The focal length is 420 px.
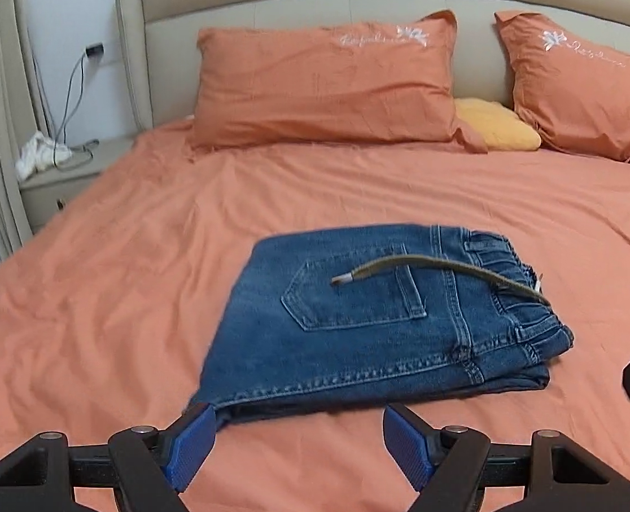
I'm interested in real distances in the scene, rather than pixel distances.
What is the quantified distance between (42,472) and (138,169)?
0.99 meters

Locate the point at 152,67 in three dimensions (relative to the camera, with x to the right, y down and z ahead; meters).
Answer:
(-0.511, -0.623, 1.187)

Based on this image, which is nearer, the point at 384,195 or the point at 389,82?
the point at 384,195

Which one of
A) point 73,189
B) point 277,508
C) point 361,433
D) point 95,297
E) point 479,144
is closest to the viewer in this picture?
point 277,508

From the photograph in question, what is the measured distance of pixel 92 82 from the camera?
130.8 cm

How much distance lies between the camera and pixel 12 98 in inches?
45.55

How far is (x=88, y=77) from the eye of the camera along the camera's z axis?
1299mm

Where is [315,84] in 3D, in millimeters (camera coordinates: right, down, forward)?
(5, -400, 922)

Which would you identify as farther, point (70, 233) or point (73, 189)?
point (73, 189)

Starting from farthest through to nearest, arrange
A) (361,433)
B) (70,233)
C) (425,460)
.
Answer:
(70,233), (361,433), (425,460)

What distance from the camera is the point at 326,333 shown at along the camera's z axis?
0.38m

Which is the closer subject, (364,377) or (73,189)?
(364,377)

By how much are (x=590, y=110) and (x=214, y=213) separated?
3.117 feet

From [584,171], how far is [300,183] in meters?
0.64

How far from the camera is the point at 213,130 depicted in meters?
0.98

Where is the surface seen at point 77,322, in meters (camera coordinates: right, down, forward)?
(-0.294, 0.075, 0.456)

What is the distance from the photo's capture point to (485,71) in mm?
1055

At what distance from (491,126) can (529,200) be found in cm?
34.0

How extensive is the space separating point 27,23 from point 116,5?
425mm

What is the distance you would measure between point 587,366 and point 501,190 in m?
0.42

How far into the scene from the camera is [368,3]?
3.471ft

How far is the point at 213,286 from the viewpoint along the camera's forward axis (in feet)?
1.63

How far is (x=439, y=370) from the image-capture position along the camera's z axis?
0.34 meters
